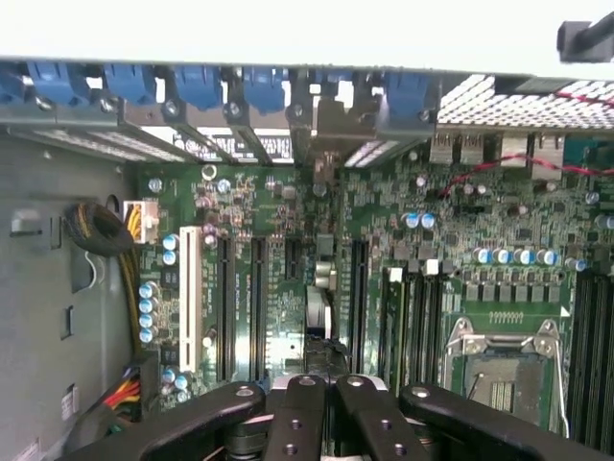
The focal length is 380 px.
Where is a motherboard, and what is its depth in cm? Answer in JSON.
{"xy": [442, 261], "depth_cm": 21.8}
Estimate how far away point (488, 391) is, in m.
0.239
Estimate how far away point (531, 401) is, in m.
0.240
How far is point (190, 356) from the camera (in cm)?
22.2
